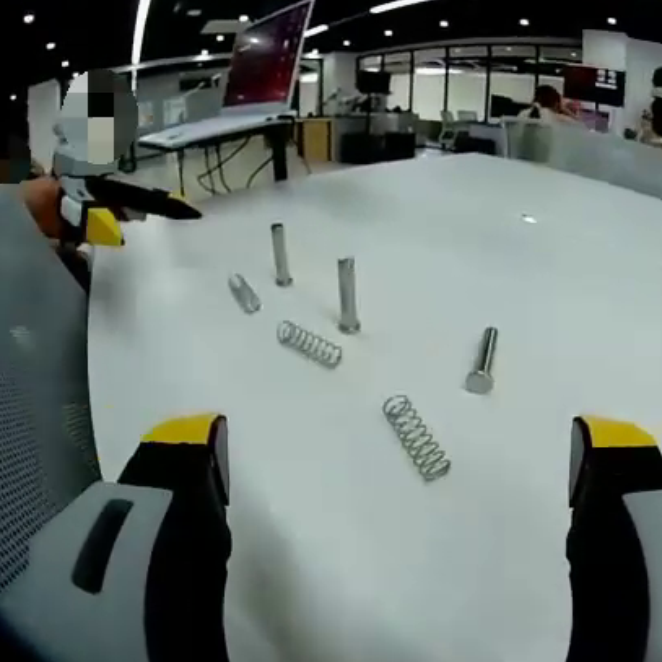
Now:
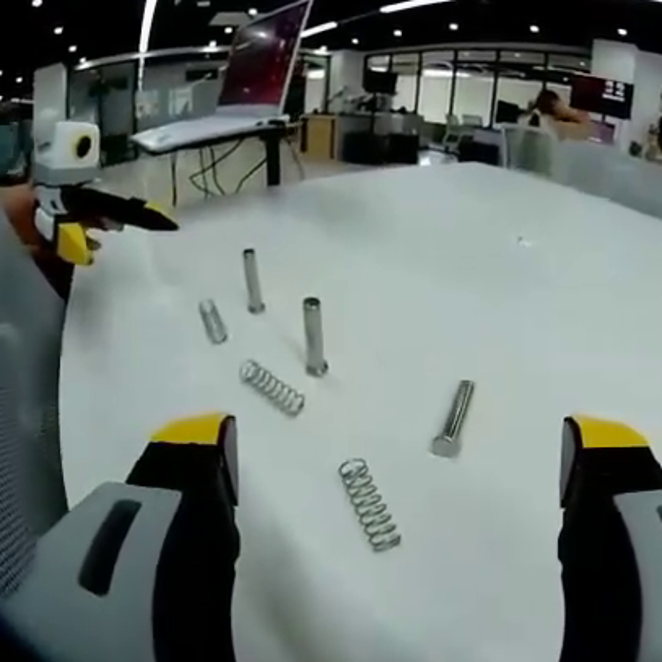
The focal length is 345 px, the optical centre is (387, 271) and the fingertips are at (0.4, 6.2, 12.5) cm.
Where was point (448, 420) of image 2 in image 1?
[478, 360]
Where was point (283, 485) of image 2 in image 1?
[326, 432]
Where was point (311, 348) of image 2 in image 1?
[344, 308]
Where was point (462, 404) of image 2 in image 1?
[490, 346]
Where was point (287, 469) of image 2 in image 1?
[330, 414]
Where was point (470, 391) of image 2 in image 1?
[494, 336]
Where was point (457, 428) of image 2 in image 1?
[488, 366]
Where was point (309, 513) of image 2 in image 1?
[356, 451]
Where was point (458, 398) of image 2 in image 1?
[485, 342]
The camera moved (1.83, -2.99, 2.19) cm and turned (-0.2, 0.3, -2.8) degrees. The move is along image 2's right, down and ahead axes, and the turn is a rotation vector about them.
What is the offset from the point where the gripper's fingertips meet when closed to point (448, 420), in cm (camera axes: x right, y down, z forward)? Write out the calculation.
Same point in image 1: (478, 360)
Lens distortion: too large to triangulate
Estimated depth ≈ 20.0 cm
Right of the camera ≈ 3.8 cm
Down from the camera ≈ 9.4 cm
From the fingertips = (right, down, depth) - fingertips = (3.8, 9.4, 20.0) - (0.4, 6.2, 12.5) = (3.4, 3.2, 7.5) cm
Between the fingers? no
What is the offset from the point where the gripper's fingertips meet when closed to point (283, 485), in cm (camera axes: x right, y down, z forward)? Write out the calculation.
Same point in image 1: (326, 432)
Lens distortion: too large to triangulate
Estimated depth ≈ 15.4 cm
Right of the camera ≈ -5.6 cm
Down from the camera ≈ 11.6 cm
From the fingertips = (right, down, depth) - fingertips = (-5.6, 11.6, 15.4) - (0.4, 6.2, 12.5) = (-6.0, 5.4, 2.9) cm
Between the fingers? no
